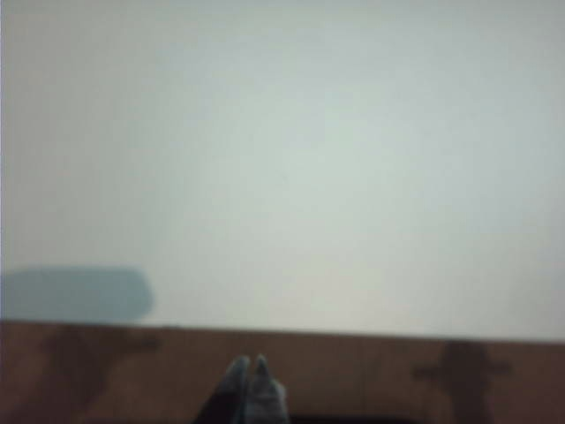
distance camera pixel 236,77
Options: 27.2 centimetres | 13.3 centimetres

27.2 centimetres

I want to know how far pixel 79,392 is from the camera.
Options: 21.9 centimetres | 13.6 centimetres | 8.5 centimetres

21.9 centimetres

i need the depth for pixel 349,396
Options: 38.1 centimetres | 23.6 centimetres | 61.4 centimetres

23.6 centimetres

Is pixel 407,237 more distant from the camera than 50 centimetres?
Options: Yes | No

No

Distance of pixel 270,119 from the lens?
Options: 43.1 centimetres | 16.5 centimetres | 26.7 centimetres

26.7 centimetres

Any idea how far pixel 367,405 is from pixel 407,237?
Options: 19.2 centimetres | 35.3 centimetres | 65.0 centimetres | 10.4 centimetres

10.4 centimetres

